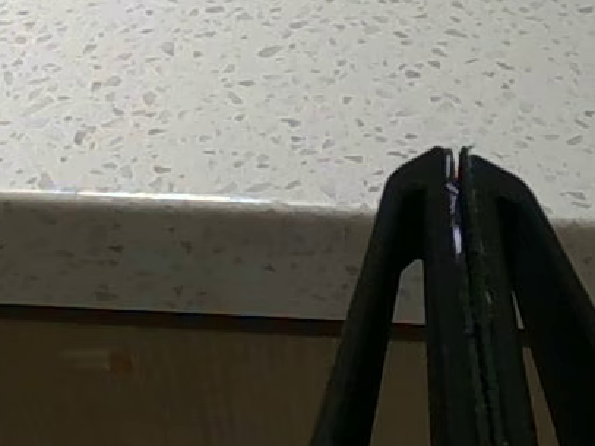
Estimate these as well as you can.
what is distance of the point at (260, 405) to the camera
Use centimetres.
28.7

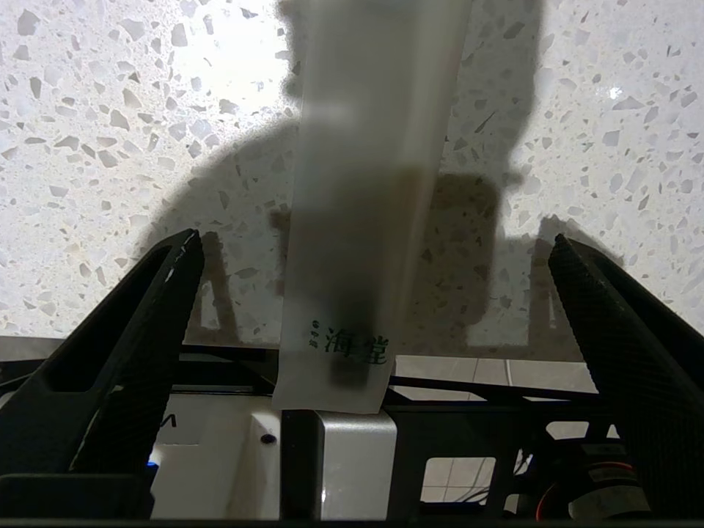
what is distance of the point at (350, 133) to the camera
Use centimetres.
12.6

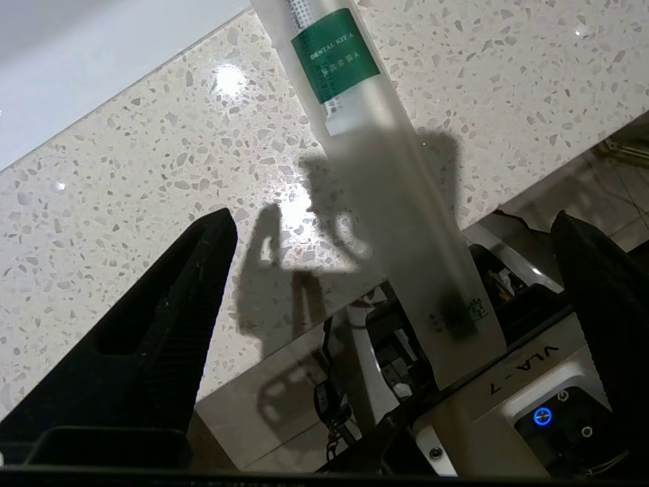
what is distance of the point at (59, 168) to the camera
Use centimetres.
20.2

